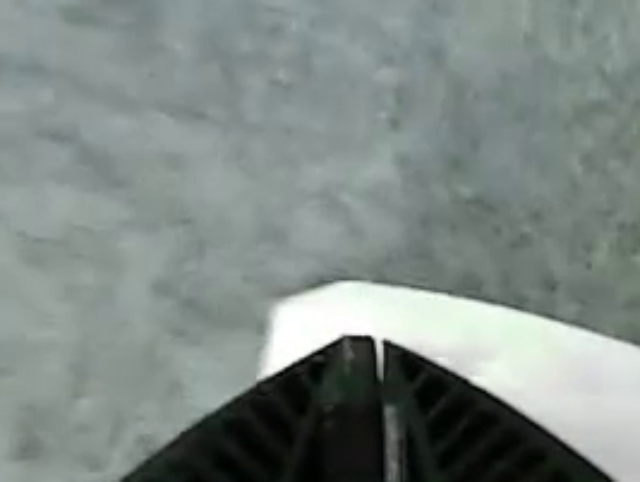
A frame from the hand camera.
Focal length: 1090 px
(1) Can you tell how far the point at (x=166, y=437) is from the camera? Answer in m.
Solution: approximately 0.150 m
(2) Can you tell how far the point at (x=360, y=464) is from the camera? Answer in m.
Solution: approximately 0.118 m
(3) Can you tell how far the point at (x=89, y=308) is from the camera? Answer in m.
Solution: approximately 0.144 m
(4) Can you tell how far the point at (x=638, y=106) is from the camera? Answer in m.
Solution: approximately 0.137 m
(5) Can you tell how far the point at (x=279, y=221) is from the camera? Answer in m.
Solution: approximately 0.141 m
